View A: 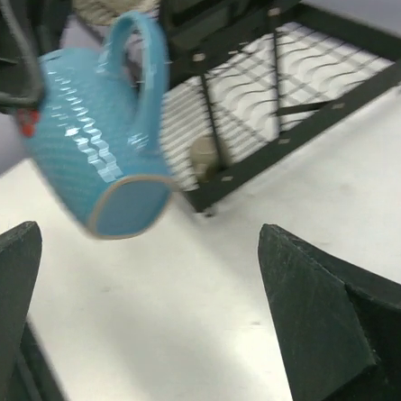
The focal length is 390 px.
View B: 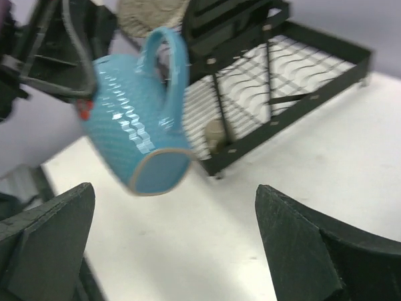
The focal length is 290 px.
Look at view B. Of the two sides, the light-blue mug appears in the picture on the left.
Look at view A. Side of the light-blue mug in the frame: left.
